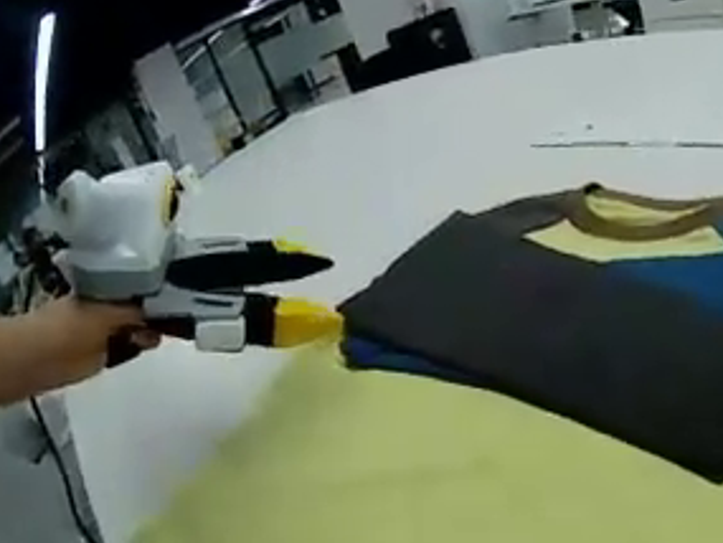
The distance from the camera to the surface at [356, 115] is 132.4 cm.
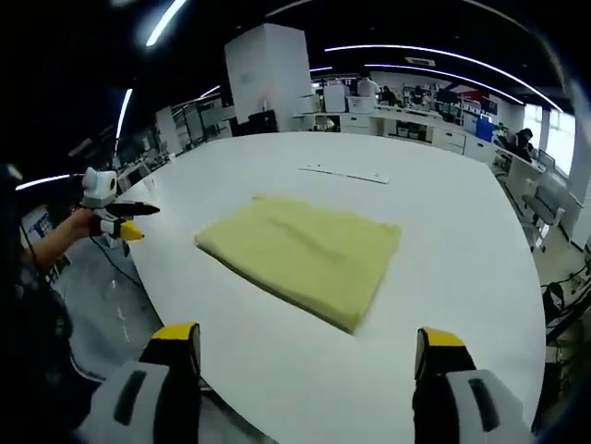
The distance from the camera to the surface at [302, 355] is 19.8 cm.
